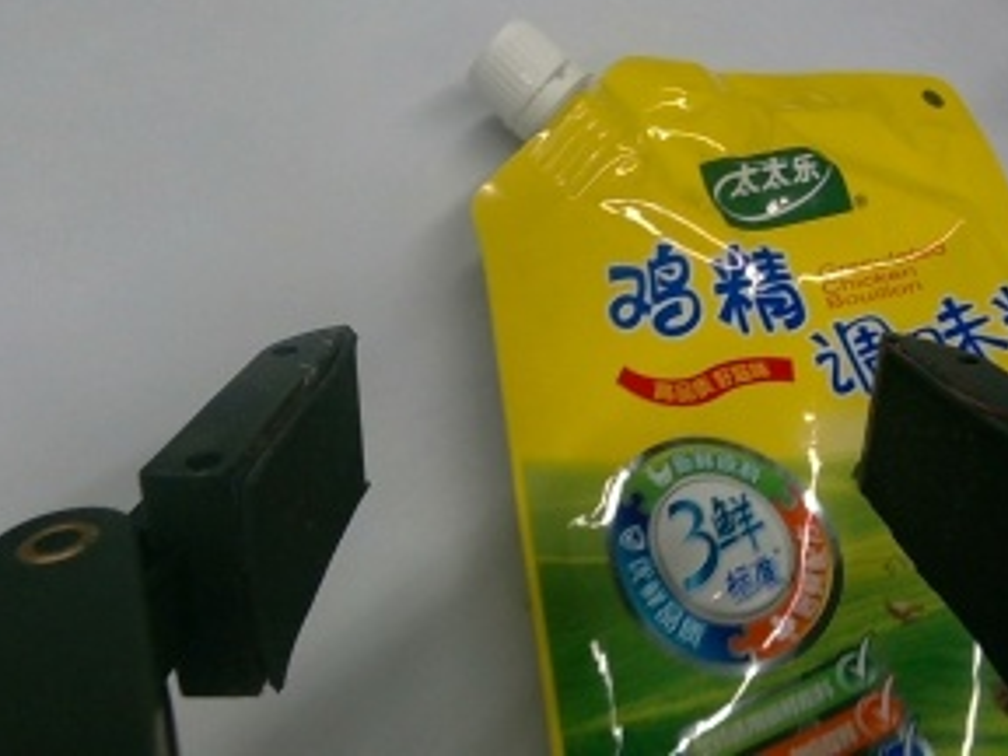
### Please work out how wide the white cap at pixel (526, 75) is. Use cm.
My estimate is 2.0 cm.

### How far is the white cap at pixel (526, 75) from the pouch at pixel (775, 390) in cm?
My estimate is 8.7 cm.

